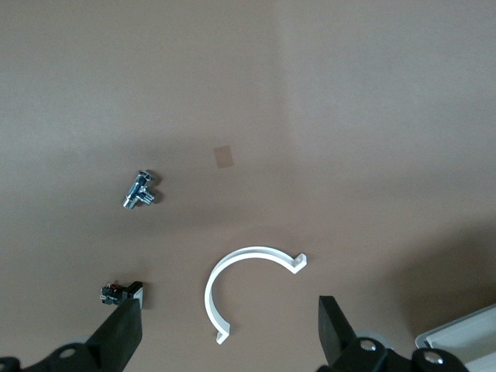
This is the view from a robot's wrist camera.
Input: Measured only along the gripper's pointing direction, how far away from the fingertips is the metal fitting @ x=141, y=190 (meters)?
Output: 0.268m
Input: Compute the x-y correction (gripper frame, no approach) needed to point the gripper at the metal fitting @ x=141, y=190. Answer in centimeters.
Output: left 14.6cm / up 3.8cm
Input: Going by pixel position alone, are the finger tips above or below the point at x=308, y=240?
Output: below
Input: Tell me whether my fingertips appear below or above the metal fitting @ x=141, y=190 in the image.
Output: below
